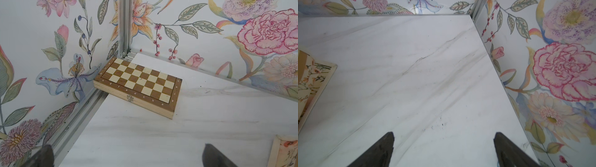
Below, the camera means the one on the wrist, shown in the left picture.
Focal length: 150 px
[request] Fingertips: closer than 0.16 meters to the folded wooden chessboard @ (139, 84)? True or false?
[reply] False.
